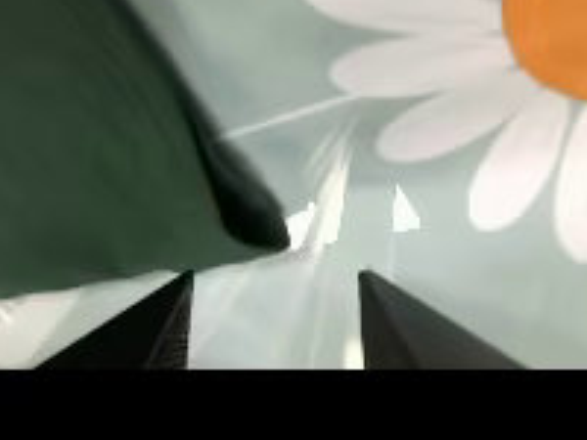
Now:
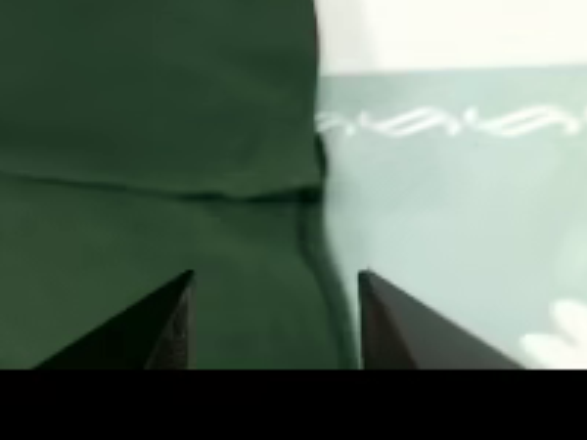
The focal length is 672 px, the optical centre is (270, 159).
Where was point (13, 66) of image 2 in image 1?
out of view
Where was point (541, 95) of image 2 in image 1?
out of view
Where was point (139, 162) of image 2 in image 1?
out of view
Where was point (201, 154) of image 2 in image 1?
out of view
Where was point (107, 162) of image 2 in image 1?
out of view
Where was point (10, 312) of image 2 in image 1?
out of view
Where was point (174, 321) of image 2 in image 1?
on the gripper
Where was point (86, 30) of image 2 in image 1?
out of view
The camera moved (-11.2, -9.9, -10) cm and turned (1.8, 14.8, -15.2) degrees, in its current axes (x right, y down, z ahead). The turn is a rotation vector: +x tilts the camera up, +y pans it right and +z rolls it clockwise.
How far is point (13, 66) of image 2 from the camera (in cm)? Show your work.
Match in image 1: out of view, so can't triangulate
Depth: about 29.5 cm
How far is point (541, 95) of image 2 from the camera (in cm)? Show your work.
Match in image 1: out of view, so can't triangulate
Depth: about 22.0 cm
